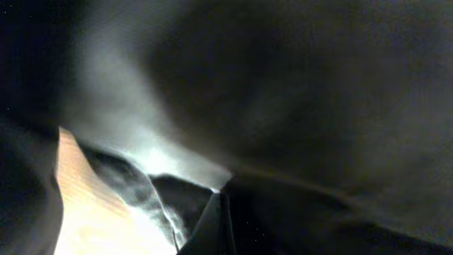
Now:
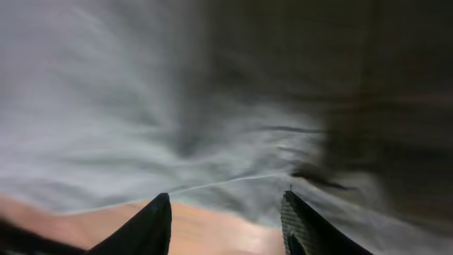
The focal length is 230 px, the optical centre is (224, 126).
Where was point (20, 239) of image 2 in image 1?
out of view
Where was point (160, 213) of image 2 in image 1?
on the gripper
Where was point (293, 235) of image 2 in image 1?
on the gripper
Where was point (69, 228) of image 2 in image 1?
out of view
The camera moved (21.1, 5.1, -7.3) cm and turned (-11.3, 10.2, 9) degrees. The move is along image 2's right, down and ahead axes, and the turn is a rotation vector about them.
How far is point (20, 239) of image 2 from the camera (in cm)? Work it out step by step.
In image 1: out of view, so can't triangulate
Depth by eye ≈ 38.4 cm
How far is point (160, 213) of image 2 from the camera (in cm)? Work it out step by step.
In image 1: it moves with the camera, so can't triangulate
Depth by eye ≈ 7.9 cm
